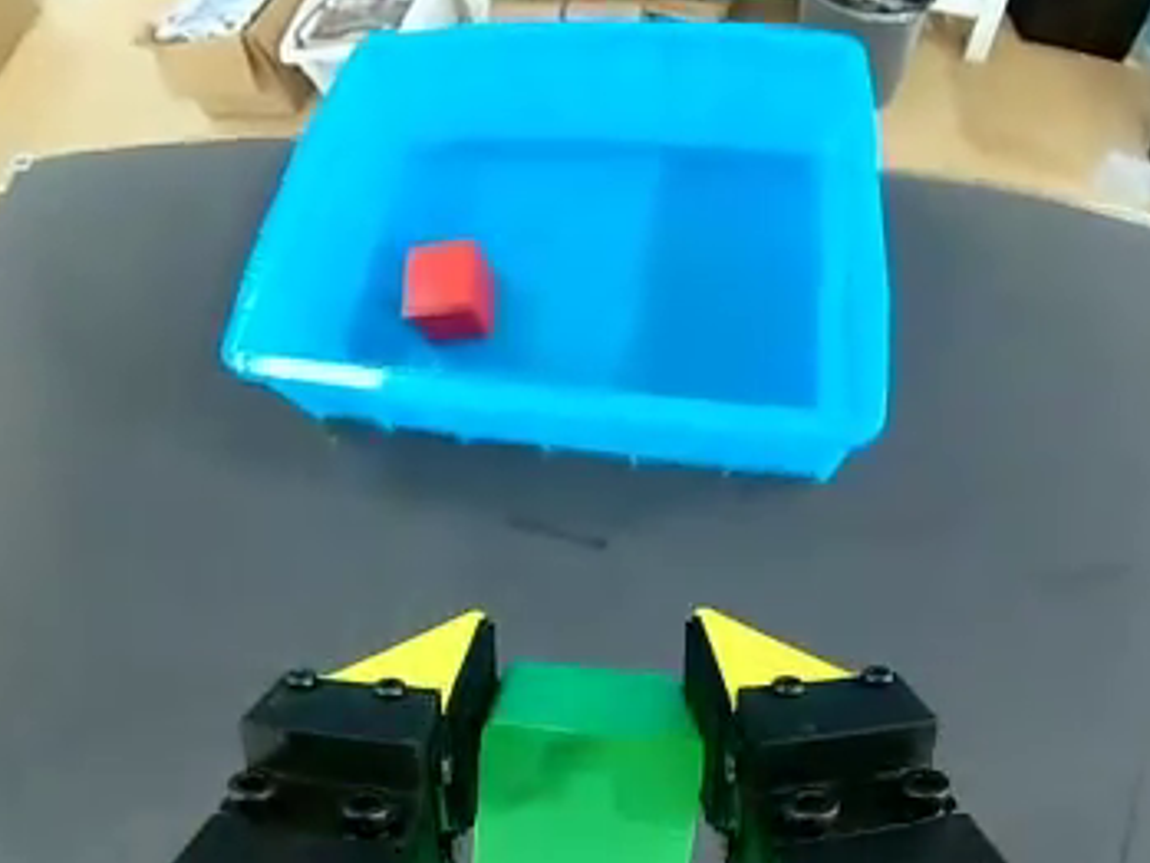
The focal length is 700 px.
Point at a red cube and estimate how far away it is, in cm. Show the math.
Location: (449, 307)
Edges: (448, 242), (448, 340)
Apparent span = 340 - 242 = 98 px
Real span ≈ 4.0 cm
Depth = focal length × real span / apparent span = 700 × 4.0 / 98 = 28.6 cm
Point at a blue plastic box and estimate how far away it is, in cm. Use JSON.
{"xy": [663, 186], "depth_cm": 30.7}
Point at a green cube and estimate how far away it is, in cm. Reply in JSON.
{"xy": [588, 785], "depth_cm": 8.7}
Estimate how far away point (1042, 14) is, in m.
1.214
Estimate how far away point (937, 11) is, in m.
1.193
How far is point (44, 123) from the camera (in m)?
1.559
